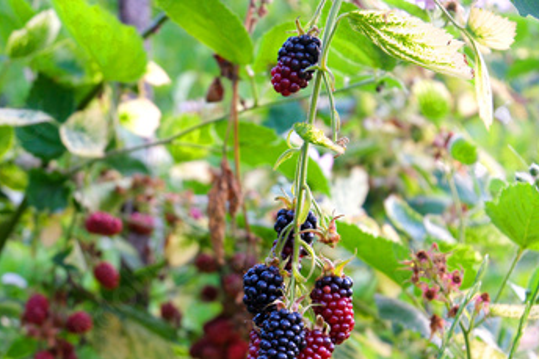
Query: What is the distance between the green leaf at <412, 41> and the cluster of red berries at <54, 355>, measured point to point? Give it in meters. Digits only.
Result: 0.292
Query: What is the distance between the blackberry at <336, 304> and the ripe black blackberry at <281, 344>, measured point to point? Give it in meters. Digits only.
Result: 0.028
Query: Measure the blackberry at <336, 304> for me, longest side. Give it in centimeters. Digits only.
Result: 2.2
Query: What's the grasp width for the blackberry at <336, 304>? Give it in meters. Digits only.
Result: 0.013
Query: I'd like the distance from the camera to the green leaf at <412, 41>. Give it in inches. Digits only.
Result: 13.7
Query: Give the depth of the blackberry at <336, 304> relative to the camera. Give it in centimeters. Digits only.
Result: 35.6
